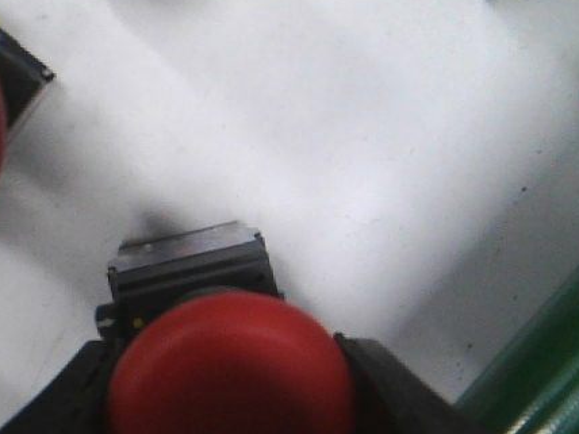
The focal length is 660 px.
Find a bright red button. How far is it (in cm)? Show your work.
Position in the image: (230, 394)
Edges: (108, 413), (352, 413)
Span in pixels = 352 - 108 = 244 px
Real span ~ 3.8 cm
Depth = focal length * real span / span in pixels = 660 * 3.8 / 244 = 10.3 cm
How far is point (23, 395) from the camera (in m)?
0.169
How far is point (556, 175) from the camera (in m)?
0.187
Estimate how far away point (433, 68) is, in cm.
17.5
